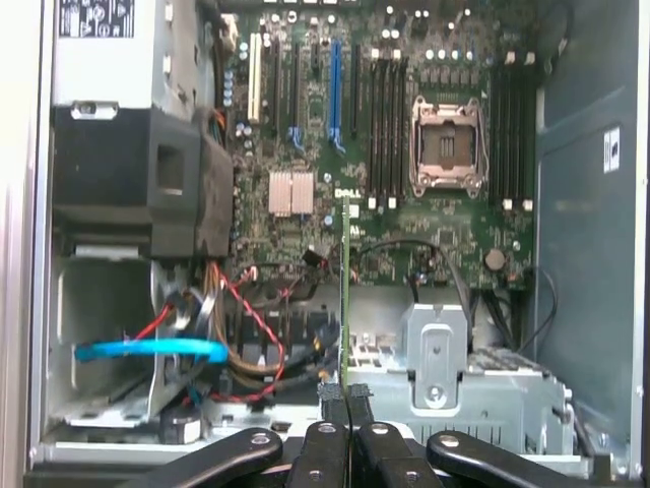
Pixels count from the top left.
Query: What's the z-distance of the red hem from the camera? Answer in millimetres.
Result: Red hem not visible.
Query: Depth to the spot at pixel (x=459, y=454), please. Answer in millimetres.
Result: 95 mm.
